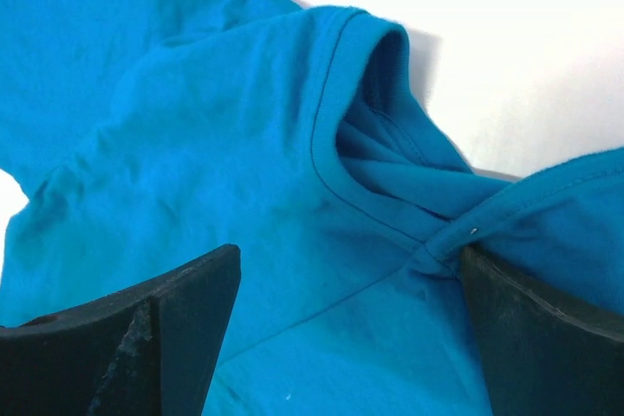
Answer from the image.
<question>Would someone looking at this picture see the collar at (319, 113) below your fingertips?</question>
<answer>nope</answer>
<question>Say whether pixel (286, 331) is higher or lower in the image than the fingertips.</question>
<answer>lower</answer>
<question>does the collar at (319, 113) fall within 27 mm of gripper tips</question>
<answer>nope</answer>
